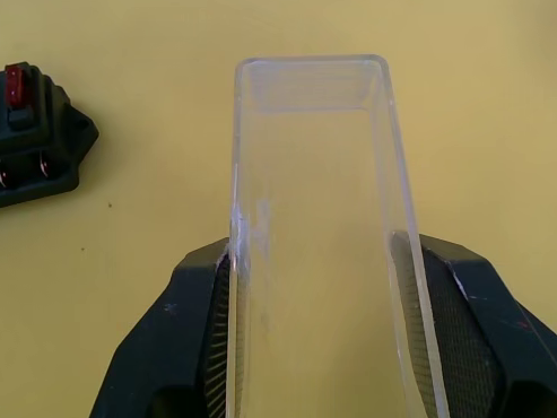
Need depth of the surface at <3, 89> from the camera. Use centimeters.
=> Around 15.1 cm.
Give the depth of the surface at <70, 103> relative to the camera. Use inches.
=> Around 7.1 in.
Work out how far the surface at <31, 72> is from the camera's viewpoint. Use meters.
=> Around 0.155 m.
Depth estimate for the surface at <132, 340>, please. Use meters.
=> Around 0.063 m.
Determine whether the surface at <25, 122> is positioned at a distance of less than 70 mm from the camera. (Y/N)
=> N.
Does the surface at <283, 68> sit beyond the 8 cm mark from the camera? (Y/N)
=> Y.
